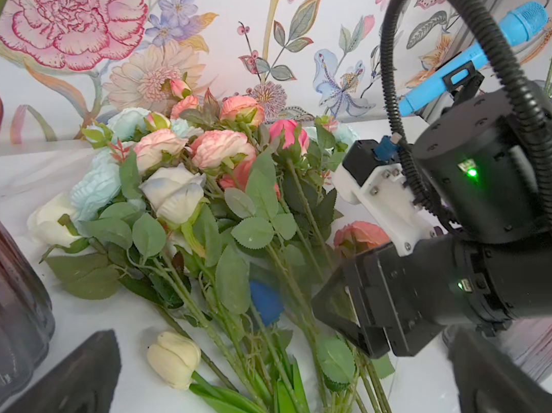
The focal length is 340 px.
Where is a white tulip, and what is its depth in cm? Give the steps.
Location: (174, 360)
Edge pixels: (148, 347), (195, 370)
Span in the image = sqrt((195 - 148)^2 + (370 - 347)^2) = 52 px
Physical span: about 4.3 cm
Distance from the camera = focal length * physical span / span in the image = 340 * 4.3 / 52 = 28.1 cm
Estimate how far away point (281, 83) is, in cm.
61.2
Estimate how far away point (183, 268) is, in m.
0.332
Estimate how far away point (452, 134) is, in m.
0.170
